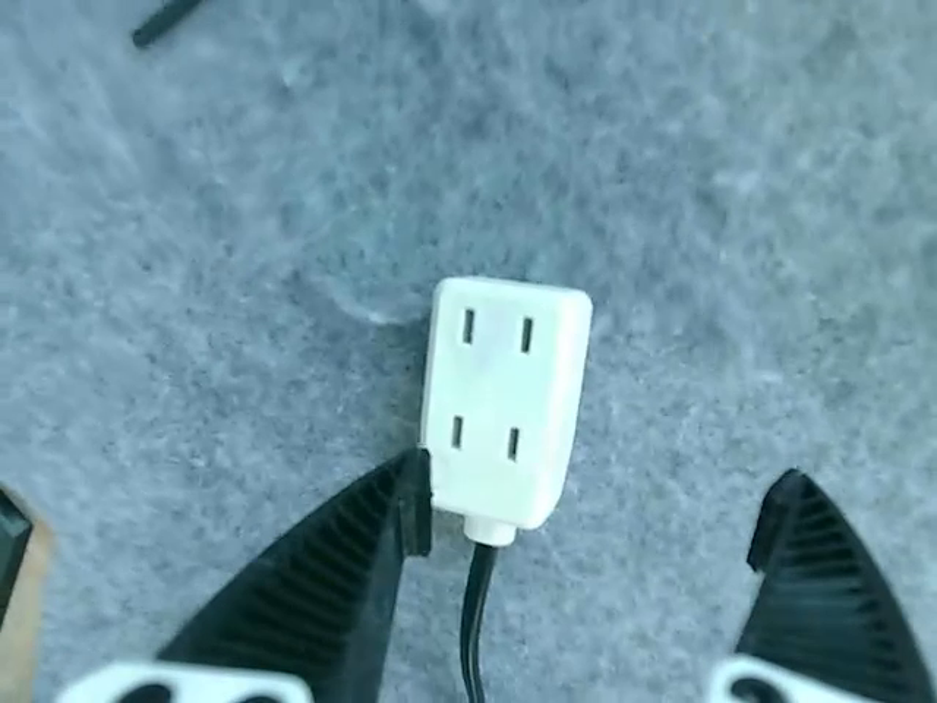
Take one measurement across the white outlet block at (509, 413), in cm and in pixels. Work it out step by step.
Physical size ≈ 3.2 cm
Edges: (423, 402), (575, 423)
Size in pixels = √((575 - 423)² + (423 - 402)²) = 153 px
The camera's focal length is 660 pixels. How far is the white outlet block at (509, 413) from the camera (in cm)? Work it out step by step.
Depth = focal length × physical size / size in pixels = 660 × 3.2 / 153 = 13.8 cm
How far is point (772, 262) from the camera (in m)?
0.142
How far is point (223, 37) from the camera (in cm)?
13.6
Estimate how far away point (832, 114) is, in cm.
13.8
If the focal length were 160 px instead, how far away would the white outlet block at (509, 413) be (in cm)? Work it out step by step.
Depth = focal length × physical size / size in pixels = 160 × 3.2 / 153 = 3.3 cm
